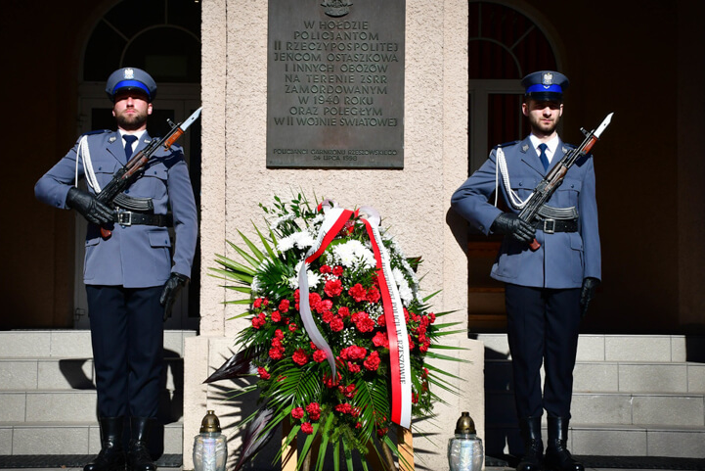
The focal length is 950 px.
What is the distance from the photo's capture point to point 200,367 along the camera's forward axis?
18.3 ft

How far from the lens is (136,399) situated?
5.38 meters

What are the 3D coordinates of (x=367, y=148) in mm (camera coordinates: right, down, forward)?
(89, -531, 5816)

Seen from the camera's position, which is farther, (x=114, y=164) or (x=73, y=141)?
(x=73, y=141)

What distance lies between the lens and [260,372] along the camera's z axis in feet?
15.4

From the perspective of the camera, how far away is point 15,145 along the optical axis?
8.72 meters

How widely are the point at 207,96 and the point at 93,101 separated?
140 inches

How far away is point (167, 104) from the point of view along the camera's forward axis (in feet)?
29.5

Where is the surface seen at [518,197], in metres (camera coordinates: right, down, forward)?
(0.99, -0.23, 5.67)

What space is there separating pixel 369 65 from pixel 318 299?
1.85 m

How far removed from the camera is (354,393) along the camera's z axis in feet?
14.9

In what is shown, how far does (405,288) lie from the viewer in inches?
191

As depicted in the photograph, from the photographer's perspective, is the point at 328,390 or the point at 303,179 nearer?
the point at 328,390

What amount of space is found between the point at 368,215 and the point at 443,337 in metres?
0.99

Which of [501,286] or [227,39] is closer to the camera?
[227,39]

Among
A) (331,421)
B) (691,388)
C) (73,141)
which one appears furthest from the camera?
(73,141)

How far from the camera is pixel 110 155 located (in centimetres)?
552

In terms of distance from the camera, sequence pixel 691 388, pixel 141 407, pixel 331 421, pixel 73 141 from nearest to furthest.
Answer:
pixel 331 421
pixel 141 407
pixel 691 388
pixel 73 141

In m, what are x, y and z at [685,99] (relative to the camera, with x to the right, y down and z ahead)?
(2.71, -1.10, 7.78)

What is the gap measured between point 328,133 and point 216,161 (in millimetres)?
702

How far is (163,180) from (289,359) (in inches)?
60.5

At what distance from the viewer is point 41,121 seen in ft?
28.7

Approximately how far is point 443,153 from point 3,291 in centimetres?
481
